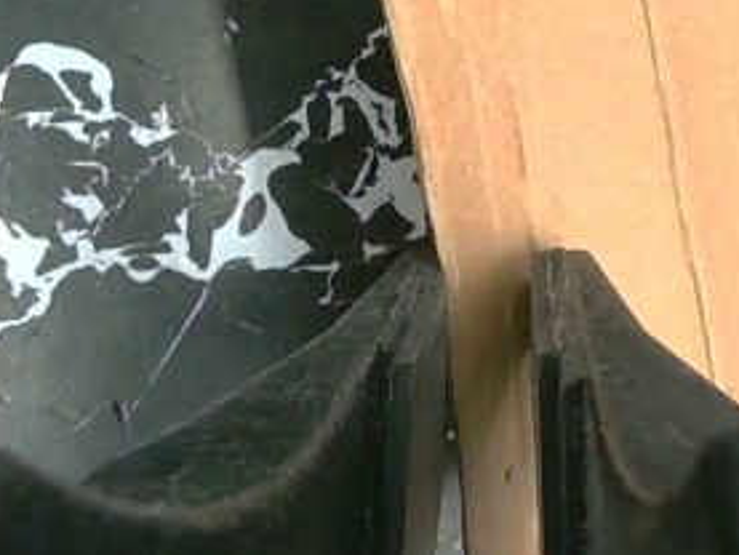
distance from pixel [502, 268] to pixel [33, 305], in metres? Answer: The distance is about 0.128 m.
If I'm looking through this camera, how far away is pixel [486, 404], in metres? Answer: It's 0.147 m away.
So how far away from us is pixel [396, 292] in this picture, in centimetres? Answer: That's 12.6 cm.
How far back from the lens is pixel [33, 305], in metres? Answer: I'd estimate 0.240 m.
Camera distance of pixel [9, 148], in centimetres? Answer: 23.7 cm or so.
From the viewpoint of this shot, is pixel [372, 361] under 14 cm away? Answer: yes
